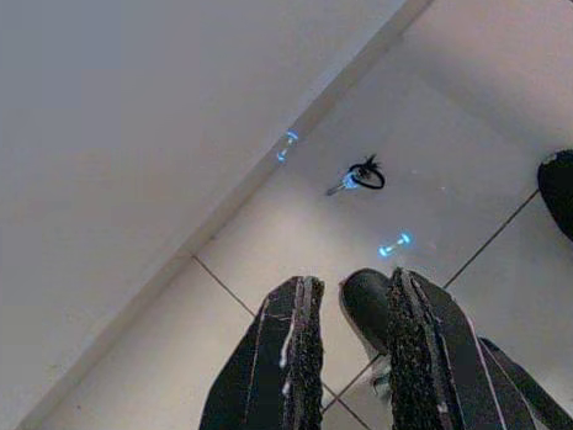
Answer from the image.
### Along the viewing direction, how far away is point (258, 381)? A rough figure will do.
approximately 8 cm

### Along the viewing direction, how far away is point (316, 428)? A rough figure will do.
approximately 9 cm

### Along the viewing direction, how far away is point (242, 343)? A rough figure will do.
approximately 9 cm

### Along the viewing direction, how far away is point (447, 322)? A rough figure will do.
approximately 9 cm

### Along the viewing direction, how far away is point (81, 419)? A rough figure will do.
approximately 69 cm

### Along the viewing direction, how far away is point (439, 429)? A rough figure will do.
approximately 7 cm

